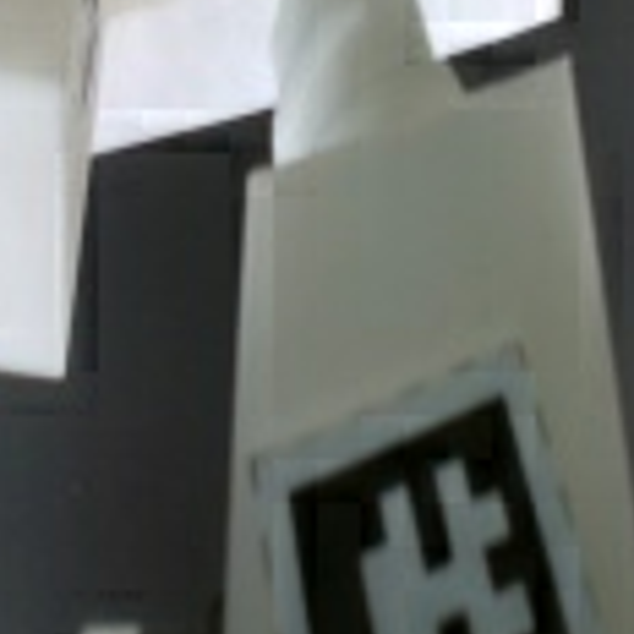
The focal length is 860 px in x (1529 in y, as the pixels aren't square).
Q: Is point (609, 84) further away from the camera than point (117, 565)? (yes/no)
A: No
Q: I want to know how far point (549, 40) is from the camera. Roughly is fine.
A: Approx. 0.24 m
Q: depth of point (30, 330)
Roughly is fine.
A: Approx. 0.15 m
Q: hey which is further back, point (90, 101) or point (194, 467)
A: Point (194, 467)
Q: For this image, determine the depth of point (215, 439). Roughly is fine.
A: Approx. 0.30 m
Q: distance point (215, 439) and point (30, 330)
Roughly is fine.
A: Approx. 0.14 m
